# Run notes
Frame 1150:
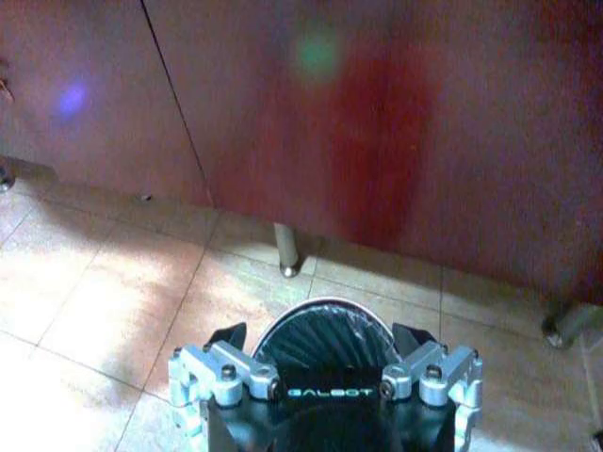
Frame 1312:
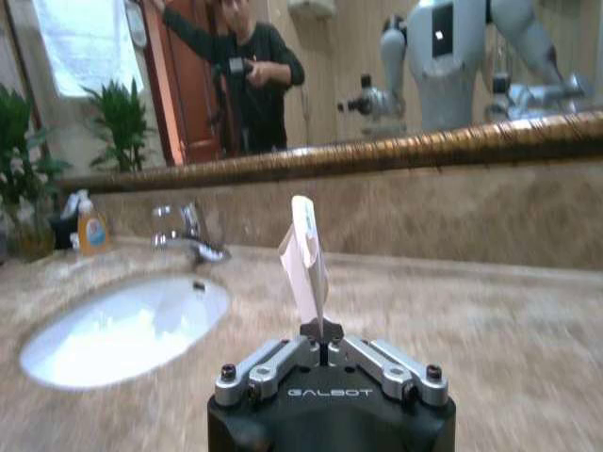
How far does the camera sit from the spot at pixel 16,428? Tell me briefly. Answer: It's about 39.1 centimeters away.
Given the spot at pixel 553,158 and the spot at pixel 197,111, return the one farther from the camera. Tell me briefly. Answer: The spot at pixel 197,111 is deeper.
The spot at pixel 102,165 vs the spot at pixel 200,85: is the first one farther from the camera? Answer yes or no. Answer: no
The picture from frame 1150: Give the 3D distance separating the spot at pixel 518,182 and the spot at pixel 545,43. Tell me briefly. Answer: Just about 14.1 centimeters.
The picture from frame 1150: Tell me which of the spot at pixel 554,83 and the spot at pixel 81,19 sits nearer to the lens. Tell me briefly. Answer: The spot at pixel 554,83 sits closer.
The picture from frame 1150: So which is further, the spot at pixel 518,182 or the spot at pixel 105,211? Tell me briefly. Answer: The spot at pixel 105,211 sits farther back.
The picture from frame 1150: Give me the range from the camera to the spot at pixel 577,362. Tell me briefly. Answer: 61.4 centimeters or so.
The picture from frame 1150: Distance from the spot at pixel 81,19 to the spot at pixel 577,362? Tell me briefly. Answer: Around 99.8 centimeters.
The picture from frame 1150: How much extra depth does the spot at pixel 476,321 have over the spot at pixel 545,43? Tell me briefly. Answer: 38.6 centimeters more distance.
